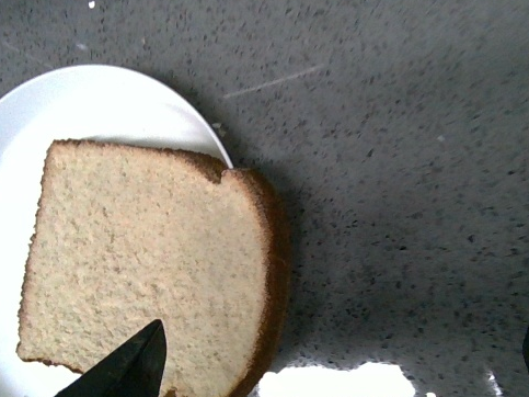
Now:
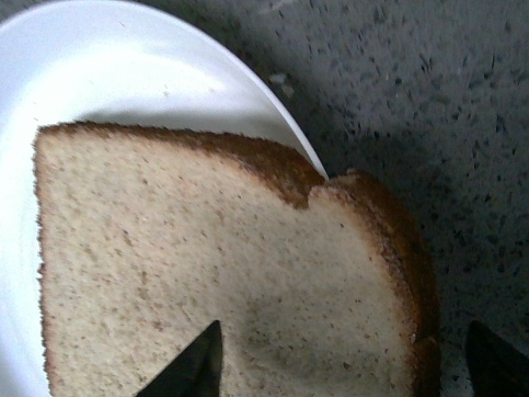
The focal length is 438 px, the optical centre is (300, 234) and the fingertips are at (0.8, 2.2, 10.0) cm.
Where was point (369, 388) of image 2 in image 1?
[245, 286]
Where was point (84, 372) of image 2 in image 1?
[52, 314]
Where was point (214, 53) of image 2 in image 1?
[178, 104]
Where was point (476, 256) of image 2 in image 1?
[324, 235]
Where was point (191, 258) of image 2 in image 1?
[147, 221]
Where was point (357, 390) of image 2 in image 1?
[238, 289]
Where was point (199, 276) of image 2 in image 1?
[151, 232]
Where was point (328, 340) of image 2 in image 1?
[224, 260]
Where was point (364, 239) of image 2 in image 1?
[247, 197]
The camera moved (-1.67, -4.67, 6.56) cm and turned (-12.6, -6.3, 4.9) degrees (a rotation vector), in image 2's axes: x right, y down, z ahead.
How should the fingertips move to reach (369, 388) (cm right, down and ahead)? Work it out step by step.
In image 1: (245, 286)
Lens distortion: small
Corrected for the turn = (245, 286) rotated by (12.6, 6.3, -4.9) degrees = (294, 192)
Shift in y = 192 - 388 = -196 px
Pixels from centre = 192 - 234 = -42 px
Depth = (focal length * move down - pixels from centre * move ahead) / shift = (438 * (-4.67) - (-42) * 6.56) / (-196) = (-2045.46 - (-275.52)) / (-196) = -1769.94 / (-196) = 9.0 cm
Right of the camera = (x - centre x) * depth / focal length = (369 - 300) * 9.0 / 438 = 1.4 cm
Down from the camera = (y - centre y) * depth / focal length = (388 - 234) * 9.0 / 438 = 3.2 cm
Offset = (right, down, depth) - fingertips = (1.4, 3.2, 9.0) - (0.8, 2.2, 10.0) = (0.6, 1.0, -1.0) cm
Would closing now pinch that exact spot? yes
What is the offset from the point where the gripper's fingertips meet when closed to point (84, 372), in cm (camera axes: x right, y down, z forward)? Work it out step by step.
In image 1: (52, 314)
Lens distortion: small
Corrected for the turn = (52, 314) rotated by (12.6, 6.3, -4.9) degrees = (119, 233)
Shift in y = 233 - 372 = -139 px
Pixels from centre = 233 - 234 = -1 px
Depth = (focal length * move down - pixels from centre * move ahead) / shift = (438 * (-4.67) - (-1) * 6.56) / (-139) = (-2045.46 - (-6.56)) / (-139) = -2038.9 / (-139) = 14.7 cm
Right of the camera = (x - centre x) * depth / focal length = (84 - 300) * 14.7 / 438 = -7.2 cm
Down from the camera = (y - centre y) * depth / focal length = (372 - 234) * 14.7 / 438 = 4.6 cm
Offset = (right, down, depth) - fingertips = (-7.2, 4.6, 14.7) - (0.8, 2.2, 10.0) = (-8.0, 2.4, 4.7) cm
Would closing now pinch that exact spot? no
